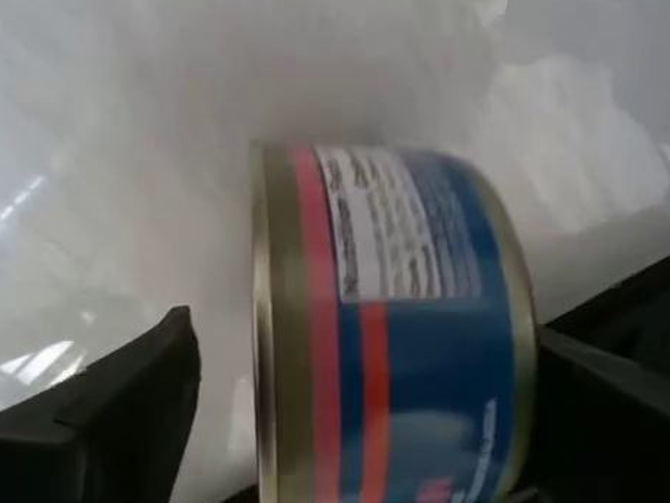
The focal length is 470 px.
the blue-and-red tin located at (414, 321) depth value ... 77 millimeters
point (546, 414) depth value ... 84 millimeters
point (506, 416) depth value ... 80 millimeters
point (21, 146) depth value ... 120 millimeters
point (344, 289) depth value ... 75 millimeters
